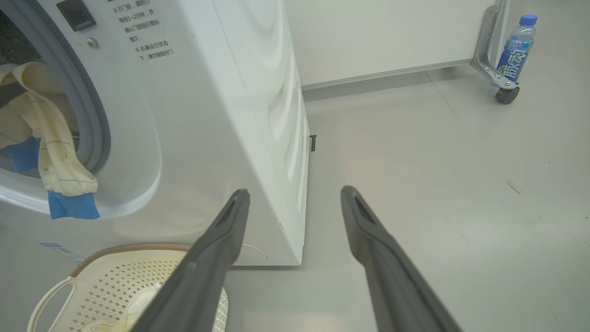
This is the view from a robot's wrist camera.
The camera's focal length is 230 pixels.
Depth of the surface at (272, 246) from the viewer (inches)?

15.5 inches

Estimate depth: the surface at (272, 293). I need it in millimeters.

449 millimeters

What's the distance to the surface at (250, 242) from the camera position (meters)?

0.387 meters

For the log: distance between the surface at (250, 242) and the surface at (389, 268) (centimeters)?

34.7 centimeters

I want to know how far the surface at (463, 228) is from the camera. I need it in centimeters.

45.8 centimeters

